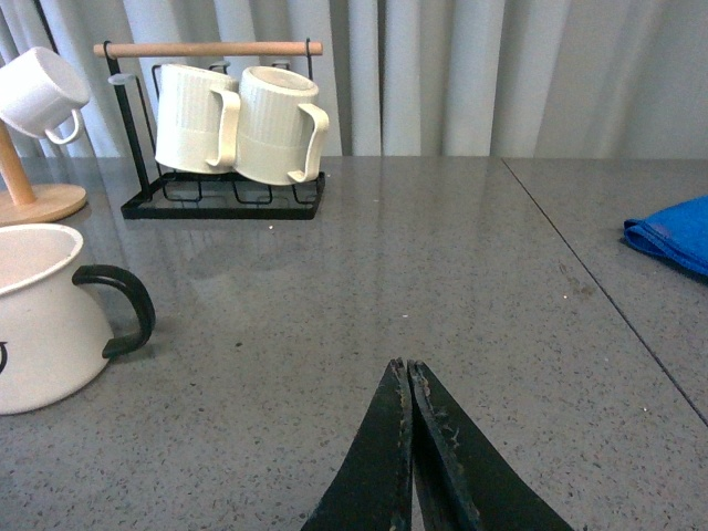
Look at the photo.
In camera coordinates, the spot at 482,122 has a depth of sixty-eight centimetres.
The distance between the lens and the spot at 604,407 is twenty-six centimetres.
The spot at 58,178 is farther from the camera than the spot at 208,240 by eighteen centimetres.
